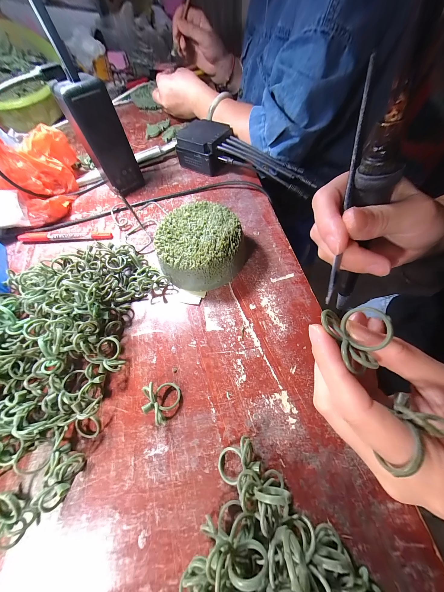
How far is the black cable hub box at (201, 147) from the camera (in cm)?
34.0
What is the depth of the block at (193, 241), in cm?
23.6
